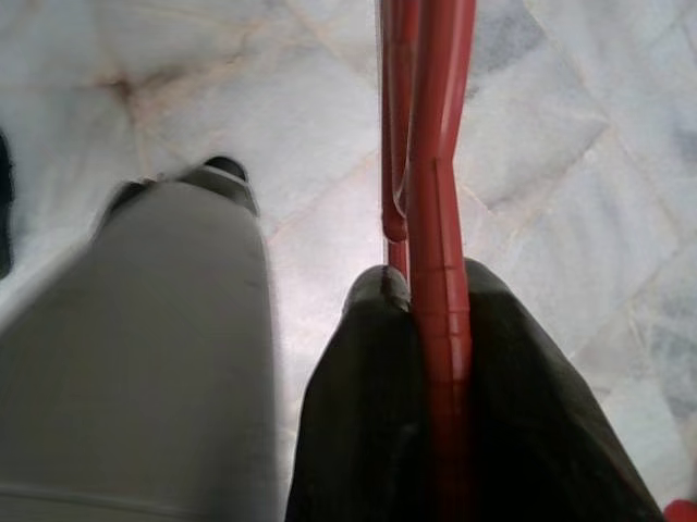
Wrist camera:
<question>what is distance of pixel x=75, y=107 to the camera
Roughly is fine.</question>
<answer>~53 cm</answer>
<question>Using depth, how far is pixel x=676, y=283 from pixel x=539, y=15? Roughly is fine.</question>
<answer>~54 cm</answer>
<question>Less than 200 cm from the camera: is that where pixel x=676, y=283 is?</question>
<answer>Yes</answer>
